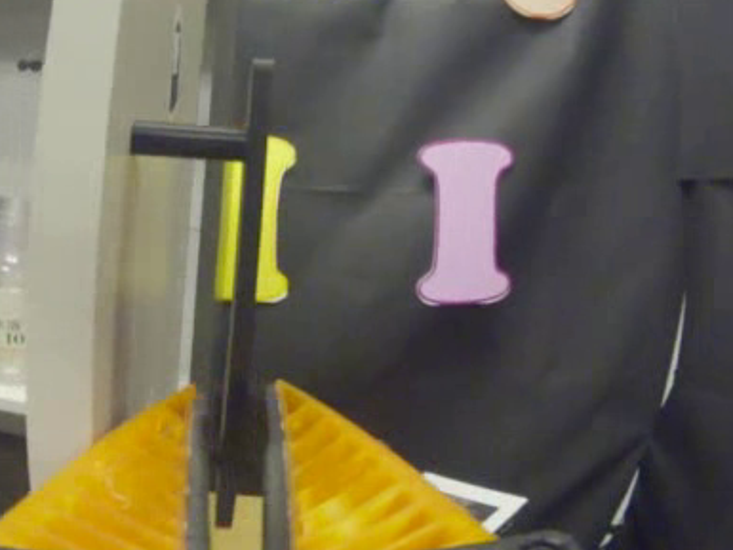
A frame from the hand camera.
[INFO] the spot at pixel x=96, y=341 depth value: 11.8 centimetres
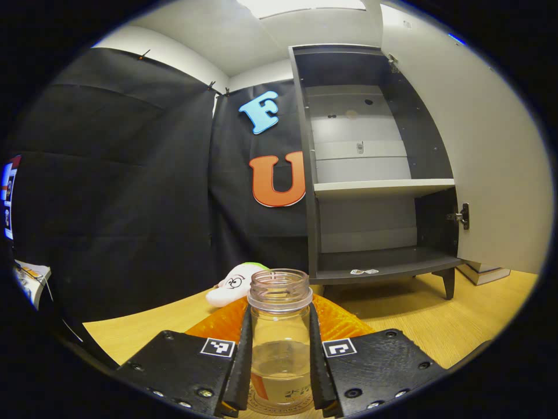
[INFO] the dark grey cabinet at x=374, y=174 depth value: 57.7 centimetres
